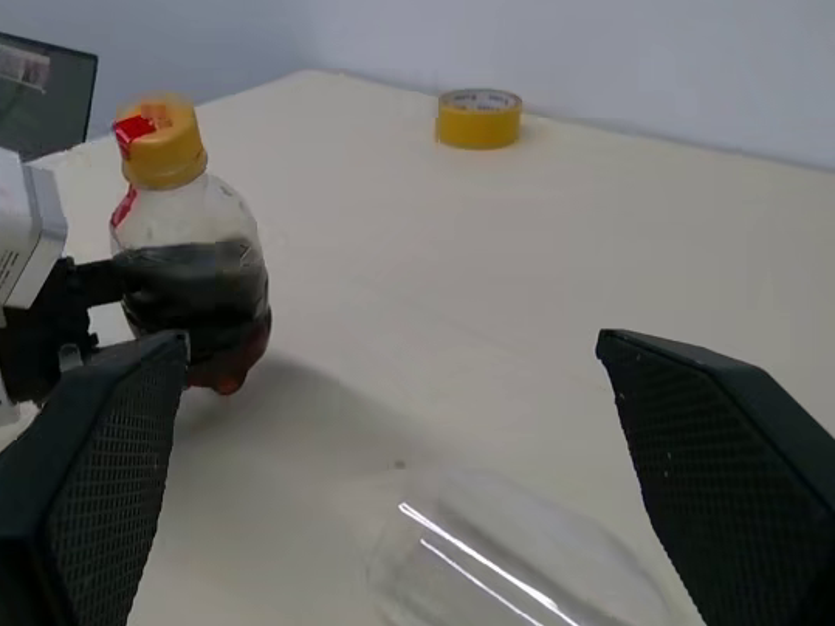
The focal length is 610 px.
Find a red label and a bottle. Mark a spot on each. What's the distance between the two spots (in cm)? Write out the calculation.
Red label: pixel (127, 202), depth ≈ 24.5 cm
Bottle: pixel (186, 244), depth ≈ 24.6 cm
Gap across the image ≈ 2.9 cm
Depth gap = 24.6 - 24.5 = 0.1 cm
Straight-line distance = √(gap across the image² + depth gap²) = √(2.9² + 0.1²) = 2.9 cm
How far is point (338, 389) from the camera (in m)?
0.336
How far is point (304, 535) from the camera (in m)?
0.263
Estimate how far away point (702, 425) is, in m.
0.075
